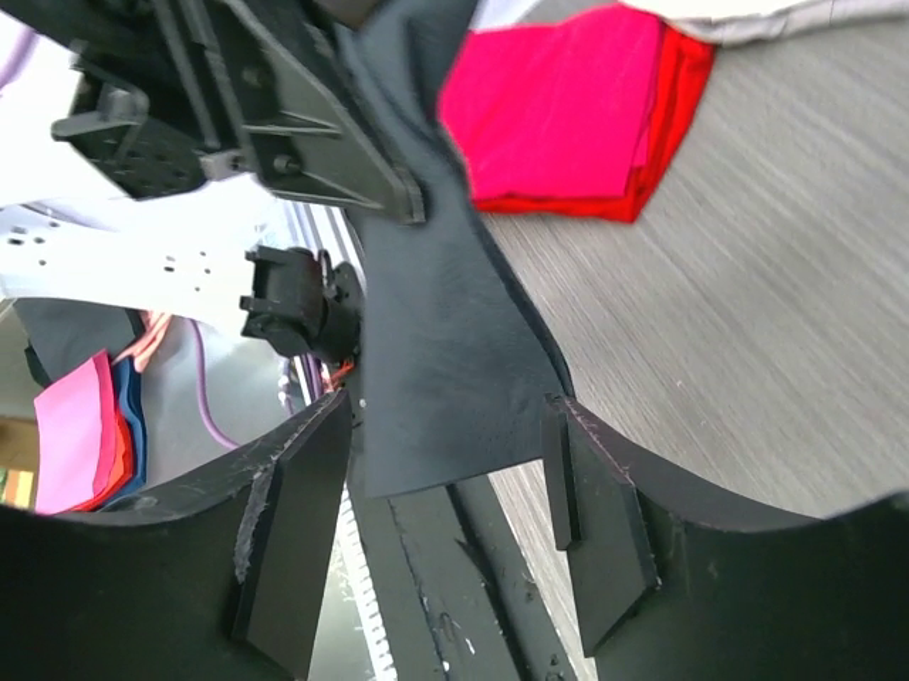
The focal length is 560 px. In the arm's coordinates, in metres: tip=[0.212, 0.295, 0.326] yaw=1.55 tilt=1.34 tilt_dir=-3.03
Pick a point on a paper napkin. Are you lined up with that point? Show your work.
Paper napkin: at (441, 356)
Going straight down, the gripper lands at: (495, 432)
Gap right in the image: about -0.008 m
Gap up in the image: about 0.021 m
Image right, in the arm's axes = (cos(yaw), sin(yaw)) = (cos(1.55), sin(1.55)) = (0.021, 1.000)
Image up, in the arm's axes = (-sin(yaw), cos(yaw)) = (-1.000, 0.021)
Move = gap right * image right + gap up * image up = -0.008 * (0.021, 1.000) + 0.021 * (-1.000, 0.021) = (-0.021, -0.008) m
Target = tip + move = (0.212, 0.295) + (-0.021, -0.008) = (0.191, 0.287) m
Length of the move = sqrt((-0.021)^2 + (-0.008)^2) = 0.022 m
Lined up (within 0.02 m)? 0.022 >= 0.02, so no
